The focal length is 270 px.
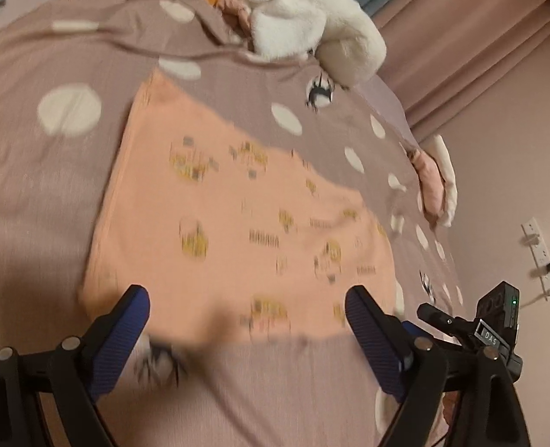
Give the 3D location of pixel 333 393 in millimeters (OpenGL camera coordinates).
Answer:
(59, -162, -214)

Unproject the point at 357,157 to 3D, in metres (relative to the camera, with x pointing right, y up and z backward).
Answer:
(0.183, 0.143, -0.559)

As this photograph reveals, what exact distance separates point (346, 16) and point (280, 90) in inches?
9.39

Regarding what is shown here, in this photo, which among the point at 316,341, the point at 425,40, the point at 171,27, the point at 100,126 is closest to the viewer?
the point at 100,126

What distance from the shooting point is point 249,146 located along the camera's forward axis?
277mm

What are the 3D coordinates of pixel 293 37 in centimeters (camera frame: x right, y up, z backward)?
(4.3, 35.6, -42.4)

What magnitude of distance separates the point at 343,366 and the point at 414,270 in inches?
13.61

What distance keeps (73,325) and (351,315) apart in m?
0.151

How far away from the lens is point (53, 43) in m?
0.164

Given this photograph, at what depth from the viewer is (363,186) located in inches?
19.98

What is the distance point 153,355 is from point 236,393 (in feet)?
0.211

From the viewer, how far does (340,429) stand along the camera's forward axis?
0.197m

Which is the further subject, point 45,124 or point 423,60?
point 423,60

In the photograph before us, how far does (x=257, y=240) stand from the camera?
22.7 centimetres

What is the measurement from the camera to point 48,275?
11.5 cm

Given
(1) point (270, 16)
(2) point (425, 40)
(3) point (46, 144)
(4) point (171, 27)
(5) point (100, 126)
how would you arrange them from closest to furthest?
(3) point (46, 144)
(5) point (100, 126)
(4) point (171, 27)
(1) point (270, 16)
(2) point (425, 40)

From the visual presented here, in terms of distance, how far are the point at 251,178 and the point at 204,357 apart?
16.2 centimetres

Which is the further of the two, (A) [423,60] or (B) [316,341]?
(A) [423,60]

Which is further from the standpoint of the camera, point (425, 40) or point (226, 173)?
point (425, 40)

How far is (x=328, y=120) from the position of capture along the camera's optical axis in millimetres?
550

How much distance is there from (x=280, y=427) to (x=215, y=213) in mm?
179

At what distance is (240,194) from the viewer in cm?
22.8

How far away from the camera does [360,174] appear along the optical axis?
1.722 feet
